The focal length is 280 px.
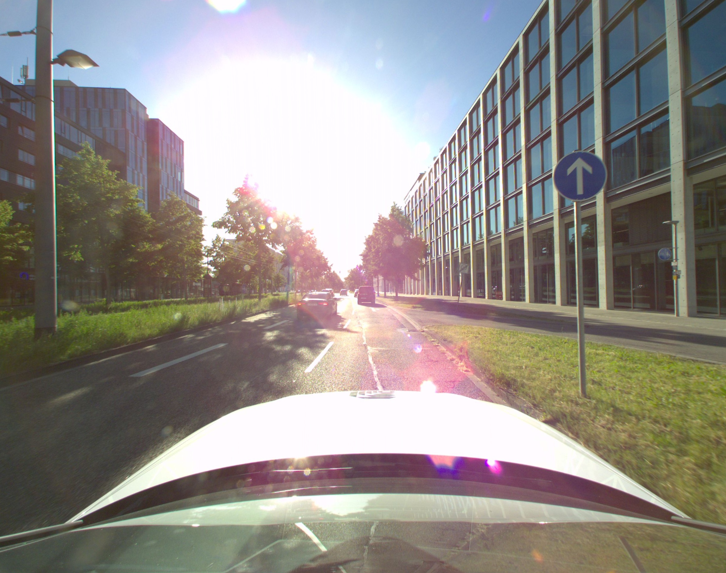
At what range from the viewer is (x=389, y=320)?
13683mm

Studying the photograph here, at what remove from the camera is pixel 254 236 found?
19.8 meters

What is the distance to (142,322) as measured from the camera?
29.0ft

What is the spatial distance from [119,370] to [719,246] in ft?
78.8

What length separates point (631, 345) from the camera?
622 cm

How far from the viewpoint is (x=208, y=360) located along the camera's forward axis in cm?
613

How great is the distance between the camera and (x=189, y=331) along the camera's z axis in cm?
968

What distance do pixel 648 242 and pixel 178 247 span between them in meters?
38.6

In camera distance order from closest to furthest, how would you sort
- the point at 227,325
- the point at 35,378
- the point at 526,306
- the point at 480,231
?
the point at 35,378
the point at 227,325
the point at 526,306
the point at 480,231

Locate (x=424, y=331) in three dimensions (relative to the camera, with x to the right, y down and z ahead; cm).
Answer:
(221, 158, 979)

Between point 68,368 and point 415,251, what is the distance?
86.5 ft

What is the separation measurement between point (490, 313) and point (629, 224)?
37.7ft

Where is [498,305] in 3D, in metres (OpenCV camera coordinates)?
(11.51, 1.58, 23.20)

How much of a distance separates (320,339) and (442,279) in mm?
48344

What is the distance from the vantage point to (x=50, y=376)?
5.09 meters

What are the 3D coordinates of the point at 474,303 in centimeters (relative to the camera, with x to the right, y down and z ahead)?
(1075, 161, 2645)

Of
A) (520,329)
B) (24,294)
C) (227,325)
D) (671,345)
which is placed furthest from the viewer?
(24,294)

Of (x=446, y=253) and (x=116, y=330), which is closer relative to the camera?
(x=116, y=330)

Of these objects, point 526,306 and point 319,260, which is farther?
point 319,260

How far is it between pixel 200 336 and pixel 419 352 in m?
7.19

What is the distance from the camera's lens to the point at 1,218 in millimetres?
21105

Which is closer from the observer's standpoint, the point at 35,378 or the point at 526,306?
the point at 35,378

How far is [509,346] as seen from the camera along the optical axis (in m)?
6.47
